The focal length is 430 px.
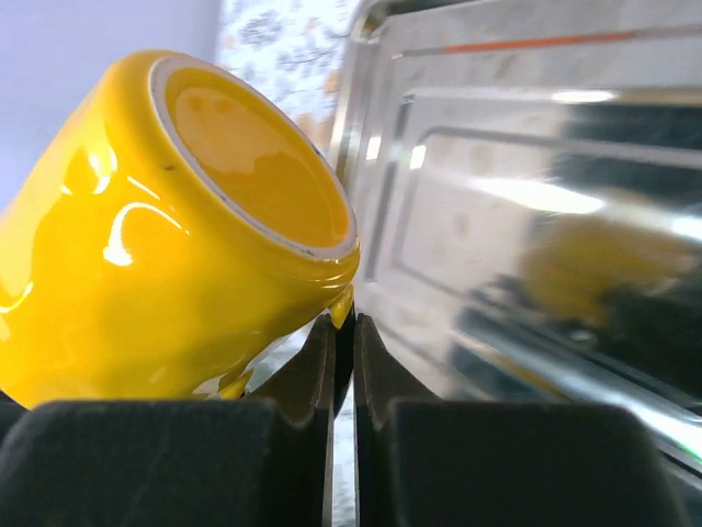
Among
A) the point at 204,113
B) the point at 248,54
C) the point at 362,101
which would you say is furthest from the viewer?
the point at 248,54

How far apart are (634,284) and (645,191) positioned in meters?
0.037

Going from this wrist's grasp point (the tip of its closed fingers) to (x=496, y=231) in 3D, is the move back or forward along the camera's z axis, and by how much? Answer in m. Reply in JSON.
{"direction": "forward", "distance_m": 0.070}

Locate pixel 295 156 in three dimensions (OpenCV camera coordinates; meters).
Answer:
(-0.017, -0.034, 0.132)

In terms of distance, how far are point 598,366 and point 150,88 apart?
189mm

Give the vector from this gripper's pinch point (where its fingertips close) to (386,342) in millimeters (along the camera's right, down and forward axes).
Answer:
(25, 30, 137)

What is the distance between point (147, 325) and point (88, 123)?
0.146 ft

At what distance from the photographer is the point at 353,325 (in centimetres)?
13.0

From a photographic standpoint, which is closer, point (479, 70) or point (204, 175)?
point (204, 175)

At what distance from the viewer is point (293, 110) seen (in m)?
0.384

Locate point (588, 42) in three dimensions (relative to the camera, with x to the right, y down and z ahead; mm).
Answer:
(101, -96, 182)

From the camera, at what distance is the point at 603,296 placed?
17.8 centimetres

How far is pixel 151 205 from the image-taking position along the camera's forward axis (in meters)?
0.083

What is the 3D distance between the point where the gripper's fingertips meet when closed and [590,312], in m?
0.109

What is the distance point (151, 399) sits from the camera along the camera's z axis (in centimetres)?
11.5

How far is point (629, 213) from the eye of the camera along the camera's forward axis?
170 mm

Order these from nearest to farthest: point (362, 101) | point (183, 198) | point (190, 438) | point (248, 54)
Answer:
1. point (190, 438)
2. point (183, 198)
3. point (362, 101)
4. point (248, 54)

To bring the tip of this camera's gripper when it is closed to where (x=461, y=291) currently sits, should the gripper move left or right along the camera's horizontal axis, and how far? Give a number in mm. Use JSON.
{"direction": "right", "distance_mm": 62}

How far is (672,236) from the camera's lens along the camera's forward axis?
0.159 m

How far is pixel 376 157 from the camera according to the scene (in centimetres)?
29.3

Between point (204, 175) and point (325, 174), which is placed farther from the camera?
point (325, 174)

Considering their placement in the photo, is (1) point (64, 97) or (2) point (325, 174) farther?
(1) point (64, 97)

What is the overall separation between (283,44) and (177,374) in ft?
1.222

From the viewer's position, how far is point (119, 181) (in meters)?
0.083

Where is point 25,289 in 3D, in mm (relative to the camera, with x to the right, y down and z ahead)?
(-76, 5, 100)

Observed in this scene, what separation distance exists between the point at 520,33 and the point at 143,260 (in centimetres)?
20.6

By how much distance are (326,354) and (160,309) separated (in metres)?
0.039
